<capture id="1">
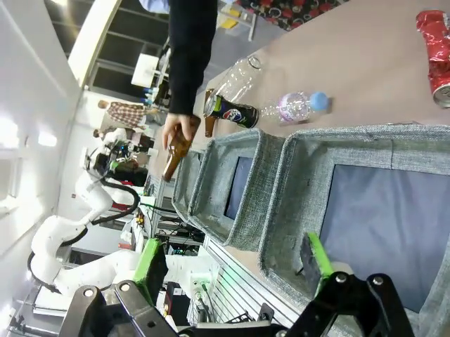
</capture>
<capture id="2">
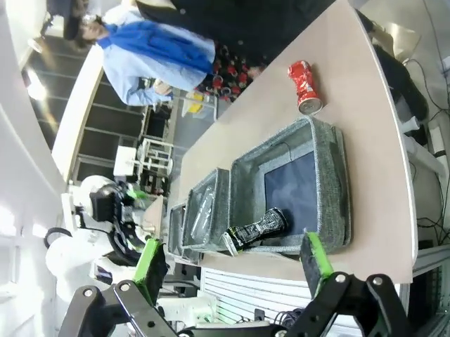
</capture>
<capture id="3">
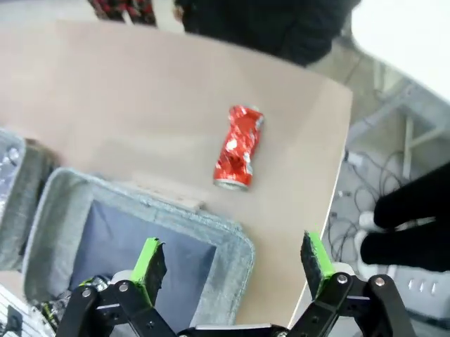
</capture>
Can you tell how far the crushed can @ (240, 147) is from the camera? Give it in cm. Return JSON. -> {"estimate_cm": 35}
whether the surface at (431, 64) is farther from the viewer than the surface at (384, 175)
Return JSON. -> {"estimate": false}
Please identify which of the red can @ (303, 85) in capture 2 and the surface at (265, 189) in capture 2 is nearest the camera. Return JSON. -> {"estimate": "red can @ (303, 85) in capture 2"}
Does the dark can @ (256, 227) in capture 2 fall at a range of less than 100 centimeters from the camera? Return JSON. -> {"estimate": true}
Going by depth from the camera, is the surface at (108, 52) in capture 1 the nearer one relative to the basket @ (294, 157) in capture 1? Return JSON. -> {"estimate": false}
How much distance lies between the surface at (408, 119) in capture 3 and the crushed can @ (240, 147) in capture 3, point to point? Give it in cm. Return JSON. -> {"estimate_cm": 163}
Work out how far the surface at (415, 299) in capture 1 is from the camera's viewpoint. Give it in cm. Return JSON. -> {"estimate_cm": 21}
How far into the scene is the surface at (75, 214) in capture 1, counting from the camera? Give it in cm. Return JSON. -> {"estimate_cm": 496}
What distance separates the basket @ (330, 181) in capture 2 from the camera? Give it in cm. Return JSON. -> {"estimate_cm": 38}
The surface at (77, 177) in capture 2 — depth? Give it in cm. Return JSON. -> {"estimate_cm": 566}
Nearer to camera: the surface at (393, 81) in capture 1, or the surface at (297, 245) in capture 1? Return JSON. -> {"estimate": "surface at (393, 81) in capture 1"}
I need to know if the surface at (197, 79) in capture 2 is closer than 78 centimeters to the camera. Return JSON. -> {"estimate": false}
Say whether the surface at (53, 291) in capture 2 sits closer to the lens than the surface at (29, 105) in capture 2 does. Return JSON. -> {"estimate": false}
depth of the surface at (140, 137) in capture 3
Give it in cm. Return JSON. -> {"estimate_cm": 39}
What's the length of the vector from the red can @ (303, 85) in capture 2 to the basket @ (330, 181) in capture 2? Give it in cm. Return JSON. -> {"estimate_cm": 23}
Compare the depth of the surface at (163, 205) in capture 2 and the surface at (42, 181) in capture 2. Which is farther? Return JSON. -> {"estimate": "surface at (42, 181) in capture 2"}
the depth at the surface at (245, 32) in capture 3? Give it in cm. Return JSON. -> {"estimate_cm": 47}
